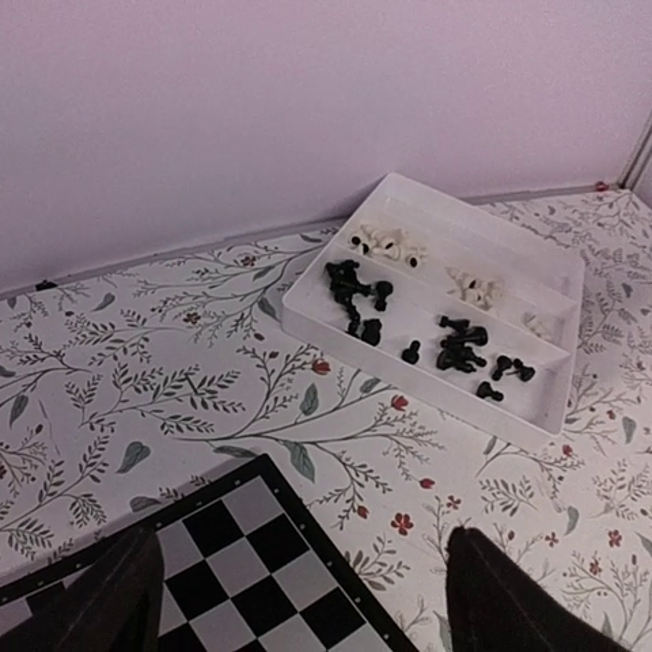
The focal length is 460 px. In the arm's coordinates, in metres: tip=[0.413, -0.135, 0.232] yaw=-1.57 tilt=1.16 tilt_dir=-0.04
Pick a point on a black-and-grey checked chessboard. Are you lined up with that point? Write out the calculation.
Black-and-grey checked chessboard: at (260, 580)
Going straight down, the gripper lands at: (273, 616)
Gap right in the image ≈ -0.009 m
Gap up in the image ≈ 0.024 m
Image right, in the arm's axes = (cos(yaw), sin(yaw)) = (cos(-1.57), sin(-1.57)) = (0.001, -1.000)
Image up, in the arm's axes = (-sin(yaw), cos(yaw)) = (1.000, 0.001)
Move = gap right × image right + gap up × image up = -0.009 × (0.001, -1.000) + 0.024 × (1.000, 0.001) = (0.024, 0.009) m
Goal = tip + move = (0.413, -0.135) + (0.024, 0.009) = (0.437, -0.126) m
Length of the move = √(0.024² + 0.009²) = 0.026 m
Lined up (within 0.02 m)? 0.026 ≥ 0.02, so no
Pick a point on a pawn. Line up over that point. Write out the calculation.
Pawn: at (413, 345)
Going straight down, the gripper lands at: (273, 616)
Gap right in the image ≈ 0.119 m
Gap up in the image ≈ 0.230 m
Image right, in the arm's axes = (cos(yaw), sin(yaw)) = (cos(-1.57), sin(-1.57)) = (0.001, -1.000)
Image up, in the arm's axes = (-sin(yaw), cos(yaw)) = (1.000, 0.001)
Move = gap right × image right + gap up × image up = 0.119 × (0.001, -1.000) + 0.230 × (1.000, 0.001) = (0.230, -0.119) m
Goal = tip + move = (0.413, -0.135) + (0.230, -0.119) = (0.643, -0.254) m
Length of the move = √(0.230² + (-0.119)²) = 0.259 m
Already lined up (within 0.02 m)? 0.259 ≥ 0.02, so no
